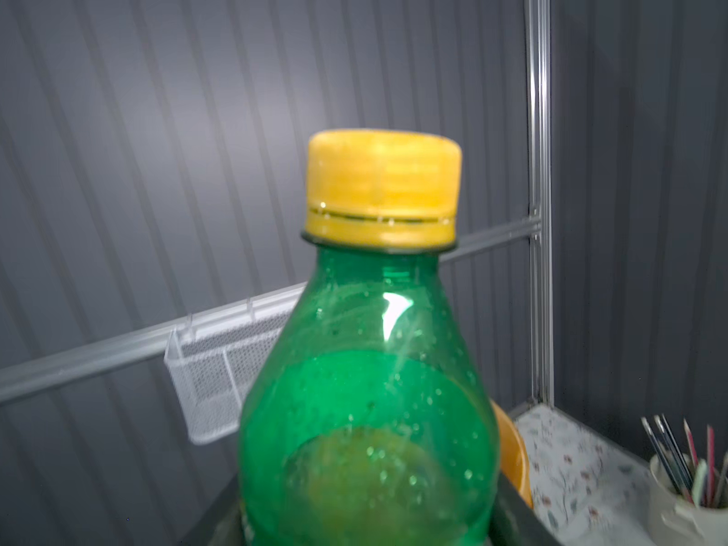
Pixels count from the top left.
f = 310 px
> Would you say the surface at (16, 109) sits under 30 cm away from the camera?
nope
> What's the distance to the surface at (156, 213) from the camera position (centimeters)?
42.6 cm
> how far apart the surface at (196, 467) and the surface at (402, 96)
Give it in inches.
27.2 in
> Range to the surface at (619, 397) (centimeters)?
67.6 cm
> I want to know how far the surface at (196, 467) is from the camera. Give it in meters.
0.512 m
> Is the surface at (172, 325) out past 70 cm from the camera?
nope
